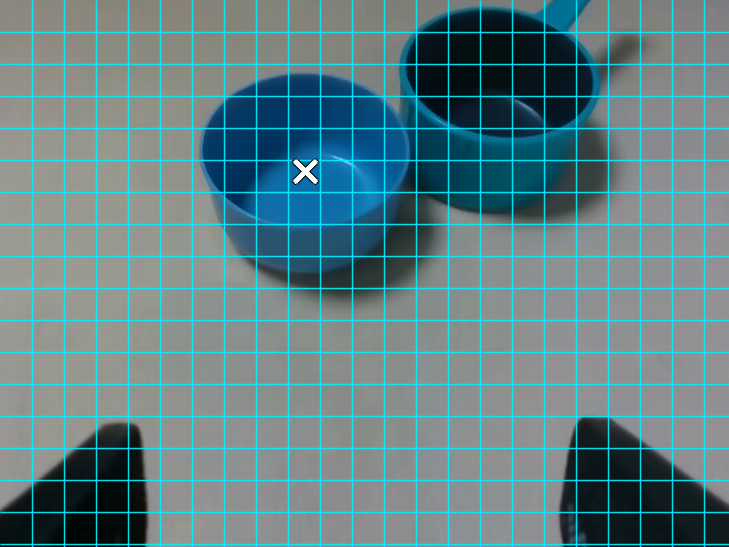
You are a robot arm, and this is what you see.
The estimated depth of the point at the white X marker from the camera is 468 millimeters.
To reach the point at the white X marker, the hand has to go left.
